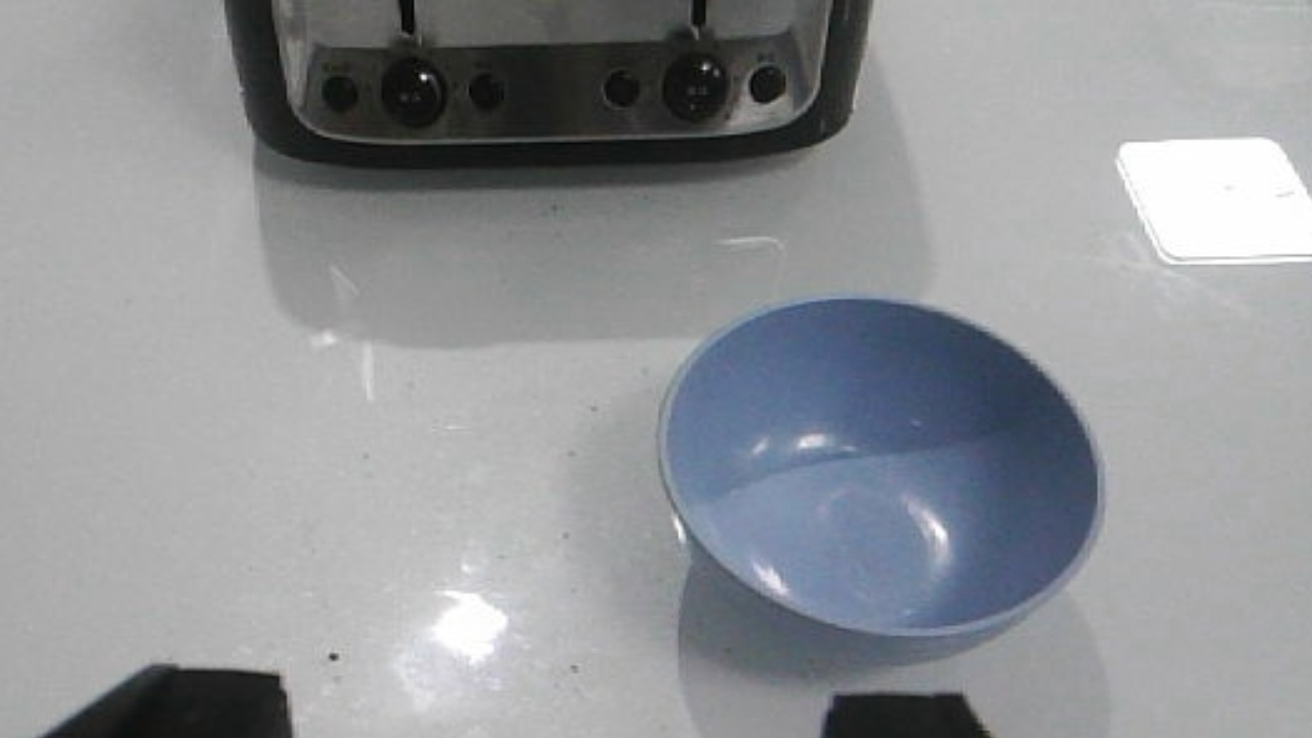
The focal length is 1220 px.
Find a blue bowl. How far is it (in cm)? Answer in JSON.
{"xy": [874, 462], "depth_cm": 43.1}
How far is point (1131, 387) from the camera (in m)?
0.465
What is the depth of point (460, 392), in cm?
46.2
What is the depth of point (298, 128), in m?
0.509
